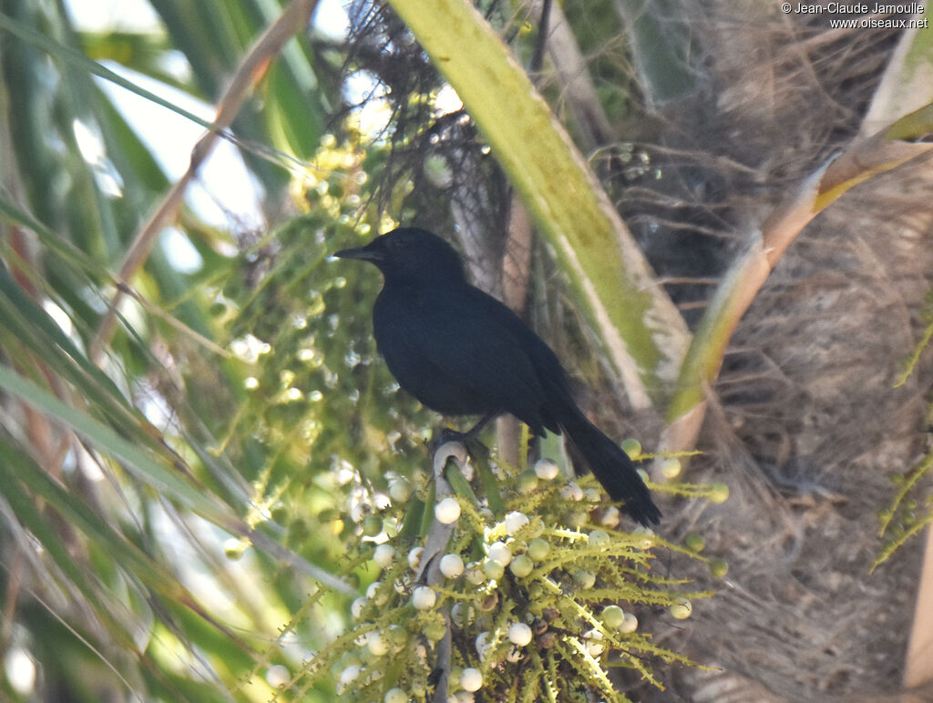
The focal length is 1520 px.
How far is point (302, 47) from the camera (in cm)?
77.5
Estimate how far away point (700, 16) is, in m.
0.638
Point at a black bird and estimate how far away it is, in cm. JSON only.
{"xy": [479, 356], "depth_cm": 72.0}
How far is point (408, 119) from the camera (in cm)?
69.4
